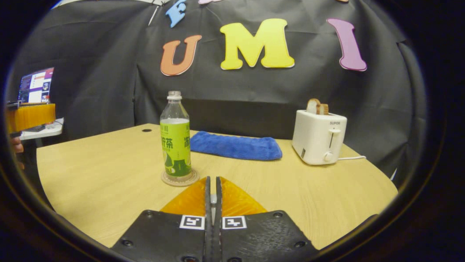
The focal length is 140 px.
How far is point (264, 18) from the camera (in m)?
0.531
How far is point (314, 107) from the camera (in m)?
0.389
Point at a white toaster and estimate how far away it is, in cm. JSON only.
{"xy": [318, 134], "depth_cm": 30.7}
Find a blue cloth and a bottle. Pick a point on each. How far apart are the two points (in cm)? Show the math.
Blue cloth: at (226, 146), depth ~ 47.8 cm
Bottle: at (173, 118), depth ~ 25.0 cm
Difference in the image plane ~ 16.3 cm
Depth difference = 47.8 - 25.0 = 22.8 cm
Total distance = sqrt(difference in the image plane**2 + depth difference**2) = sqrt(16.3**2 + 22.8**2) = 28.0 cm
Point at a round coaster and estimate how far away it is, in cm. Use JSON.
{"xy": [177, 184], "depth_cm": 25.8}
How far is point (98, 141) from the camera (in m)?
0.474
